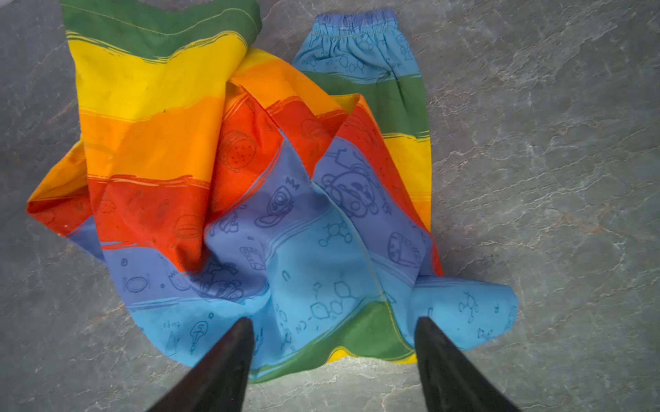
- range to the rainbow jacket at [214, 160]: 17 cm.
- pixel [404, 144] depth value: 22 cm.
- sensor-to-pixel [582, 203] distance: 20 cm.
- pixel [65, 57] distance from viewpoint: 32 cm.
- camera range to pixel [543, 49]: 21 cm.
- distance from pixel [238, 15] to the rainbow jacket at [214, 160]: 11 cm.
- farthest of pixel [522, 115] and pixel [302, 93]: Pixel [522, 115].
